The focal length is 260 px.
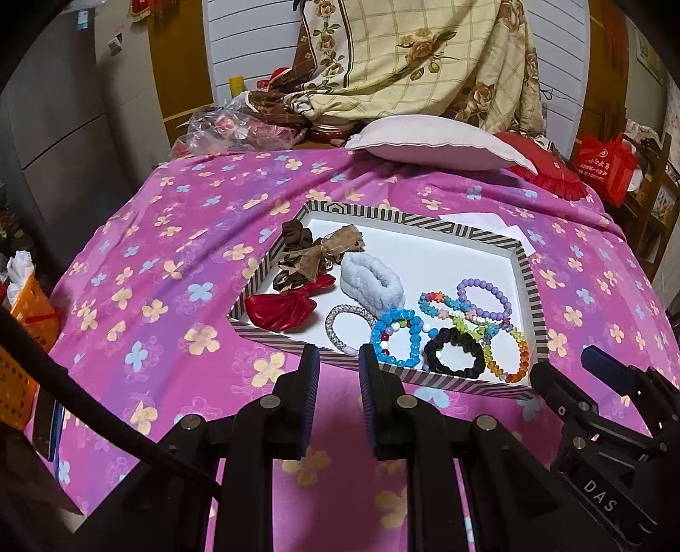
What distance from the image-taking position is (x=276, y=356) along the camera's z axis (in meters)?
0.256

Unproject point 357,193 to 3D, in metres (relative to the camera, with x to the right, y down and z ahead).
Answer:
(0.031, -0.166, 0.452)

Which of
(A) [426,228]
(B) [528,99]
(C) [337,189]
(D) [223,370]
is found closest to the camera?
(D) [223,370]

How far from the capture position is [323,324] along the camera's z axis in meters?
0.277

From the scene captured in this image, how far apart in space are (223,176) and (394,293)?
0.540 meters

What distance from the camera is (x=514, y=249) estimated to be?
32.5 cm

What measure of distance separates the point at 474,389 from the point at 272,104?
966 mm

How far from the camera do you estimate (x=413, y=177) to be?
50.0cm

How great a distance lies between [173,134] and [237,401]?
1.409m

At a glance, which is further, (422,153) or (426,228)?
(422,153)

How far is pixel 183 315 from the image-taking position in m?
0.290

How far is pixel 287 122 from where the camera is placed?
0.722 m

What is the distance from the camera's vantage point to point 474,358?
0.243 meters

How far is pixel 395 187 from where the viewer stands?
475mm

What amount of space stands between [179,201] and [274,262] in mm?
365

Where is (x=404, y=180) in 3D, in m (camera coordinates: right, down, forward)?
(0.130, -0.214, 0.494)

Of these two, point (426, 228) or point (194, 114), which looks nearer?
point (426, 228)

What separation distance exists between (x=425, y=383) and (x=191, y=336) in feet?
0.819

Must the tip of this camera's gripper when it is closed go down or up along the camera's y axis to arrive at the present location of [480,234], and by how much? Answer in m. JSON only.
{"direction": "up", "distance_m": 0.108}

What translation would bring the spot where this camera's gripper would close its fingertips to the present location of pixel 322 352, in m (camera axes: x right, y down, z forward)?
(-0.016, 0.024, 0.095)

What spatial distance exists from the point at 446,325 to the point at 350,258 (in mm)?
130

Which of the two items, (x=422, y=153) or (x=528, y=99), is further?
(x=528, y=99)

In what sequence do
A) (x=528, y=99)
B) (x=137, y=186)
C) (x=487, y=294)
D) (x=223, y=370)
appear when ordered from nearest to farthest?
(x=223, y=370)
(x=487, y=294)
(x=528, y=99)
(x=137, y=186)

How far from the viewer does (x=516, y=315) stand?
27.4 cm

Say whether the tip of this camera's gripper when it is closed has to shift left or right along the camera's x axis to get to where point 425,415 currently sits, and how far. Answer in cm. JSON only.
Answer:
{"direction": "right", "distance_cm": 2.6}

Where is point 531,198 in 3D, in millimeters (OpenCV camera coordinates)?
(416, -190, 435)

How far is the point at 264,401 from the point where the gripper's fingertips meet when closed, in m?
0.058
